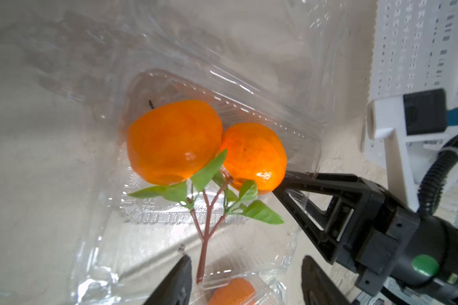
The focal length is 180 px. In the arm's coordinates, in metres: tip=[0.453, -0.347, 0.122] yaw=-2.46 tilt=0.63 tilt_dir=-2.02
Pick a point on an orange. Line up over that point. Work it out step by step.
Orange: pixel (175, 137)
Going straight down, the gripper lands at: (191, 197)
Gap right in the picture ≈ -0.023 m
Gap up in the picture ≈ 0.059 m
Picture right, in the arm's axes = (cos(yaw), sin(yaw)) = (cos(-2.46), sin(-2.46)) = (-0.777, -0.630)
Picture up, in the arm's axes = (-sin(yaw), cos(yaw)) = (0.630, -0.777)
Move = gap right × picture right + gap up × picture up = -0.023 × (-0.777, -0.630) + 0.059 × (0.630, -0.777) = (0.055, -0.031) m
Goal = tip + move = (0.453, -0.347) + (0.055, -0.031) = (0.508, -0.378) m
Length of the move = √(0.055² + (-0.031)²) = 0.063 m
Lined up before moving (within 0.02 m)? 0.063 ≥ 0.02, so no
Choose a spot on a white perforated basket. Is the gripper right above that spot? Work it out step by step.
White perforated basket: pixel (441, 45)
Going straight down, the gripper lands at: (191, 197)
Gap right in the picture ≈ 0.256 m
Gap up in the picture ≈ 0.140 m
Picture right, in the arm's axes = (cos(yaw), sin(yaw)) = (cos(-2.46), sin(-2.46)) = (-0.777, -0.630)
Picture up, in the arm's axes = (-sin(yaw), cos(yaw)) = (0.630, -0.777)
Move = gap right × picture right + gap up × picture up = 0.256 × (-0.777, -0.630) + 0.140 × (0.630, -0.777) = (-0.111, -0.270) m
Goal = tip + move = (0.453, -0.347) + (-0.111, -0.270) = (0.342, -0.617) m
Length of the move = √((-0.111)² + (-0.270)²) = 0.292 m
Lined up (within 0.02 m)? 0.292 ≥ 0.02, so no
